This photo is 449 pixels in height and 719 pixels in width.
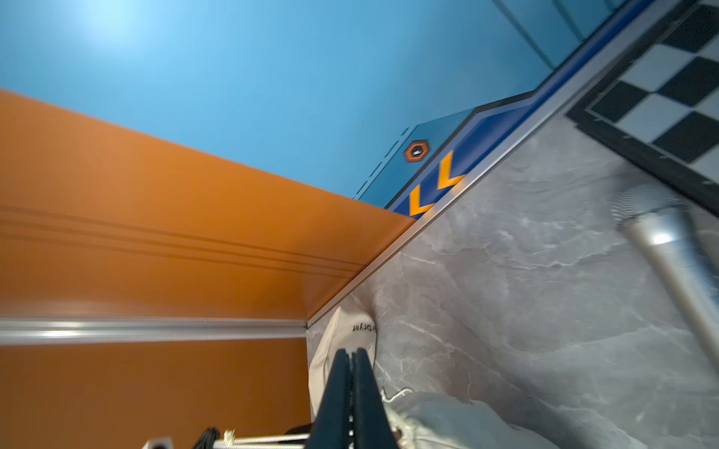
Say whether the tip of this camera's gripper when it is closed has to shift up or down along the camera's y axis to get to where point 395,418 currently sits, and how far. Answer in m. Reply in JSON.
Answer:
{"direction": "down", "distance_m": 0.131}

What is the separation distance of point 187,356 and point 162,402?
10.6 centimetres

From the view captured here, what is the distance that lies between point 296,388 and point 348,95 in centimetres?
84.0

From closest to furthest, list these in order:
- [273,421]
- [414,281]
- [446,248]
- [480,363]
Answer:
[480,363]
[446,248]
[414,281]
[273,421]

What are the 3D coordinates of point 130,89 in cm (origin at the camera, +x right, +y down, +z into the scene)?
(-25.1, -13.7, 28.5)

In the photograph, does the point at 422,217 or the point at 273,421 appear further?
the point at 273,421

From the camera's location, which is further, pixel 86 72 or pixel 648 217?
pixel 86 72

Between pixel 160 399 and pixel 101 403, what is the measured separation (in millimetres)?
117

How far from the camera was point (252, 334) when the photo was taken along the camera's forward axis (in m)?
0.831

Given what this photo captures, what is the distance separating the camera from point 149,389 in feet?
2.120

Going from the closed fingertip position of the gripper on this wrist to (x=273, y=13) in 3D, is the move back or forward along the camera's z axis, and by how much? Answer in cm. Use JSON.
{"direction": "forward", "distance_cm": 16.2}

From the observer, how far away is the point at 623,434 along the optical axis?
250 mm

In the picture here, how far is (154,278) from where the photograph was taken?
0.560m

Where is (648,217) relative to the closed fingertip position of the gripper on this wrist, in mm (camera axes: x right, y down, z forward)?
(273, -52, 136)

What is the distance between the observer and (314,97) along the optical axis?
0.327 m

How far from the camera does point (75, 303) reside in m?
0.574

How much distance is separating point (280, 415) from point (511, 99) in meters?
0.929

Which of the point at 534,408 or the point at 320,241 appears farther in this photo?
the point at 320,241

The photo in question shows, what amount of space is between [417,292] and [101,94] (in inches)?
21.21

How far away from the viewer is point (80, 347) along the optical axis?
62.4cm

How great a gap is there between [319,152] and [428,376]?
1.325ft

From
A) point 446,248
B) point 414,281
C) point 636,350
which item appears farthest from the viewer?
point 414,281

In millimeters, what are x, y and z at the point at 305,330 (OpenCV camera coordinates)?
(-169, 382, 921)

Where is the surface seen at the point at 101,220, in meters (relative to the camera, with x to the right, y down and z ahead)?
(-0.412, 0.003, 0.415)

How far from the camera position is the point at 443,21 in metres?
0.289

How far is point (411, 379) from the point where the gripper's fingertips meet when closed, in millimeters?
456

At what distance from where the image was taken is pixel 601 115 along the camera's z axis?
0.928 ft
